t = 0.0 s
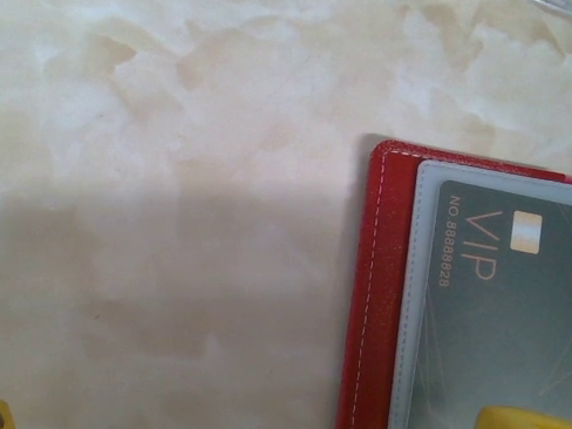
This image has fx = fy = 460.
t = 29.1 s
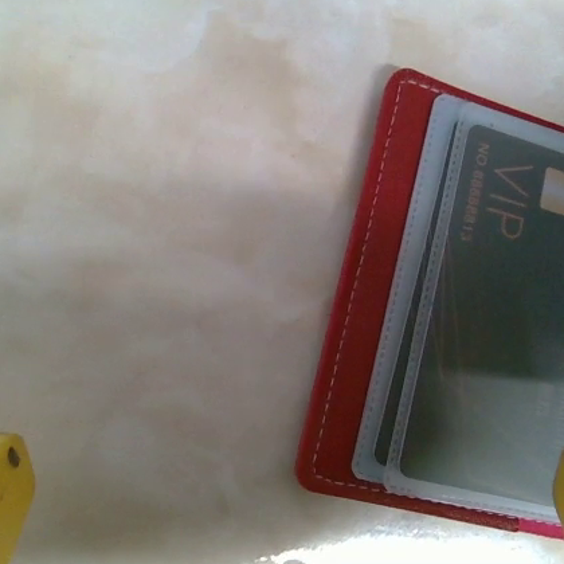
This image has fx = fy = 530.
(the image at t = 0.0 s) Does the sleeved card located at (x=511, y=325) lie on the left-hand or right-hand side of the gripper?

right

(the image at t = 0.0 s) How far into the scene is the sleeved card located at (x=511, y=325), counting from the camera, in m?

0.12

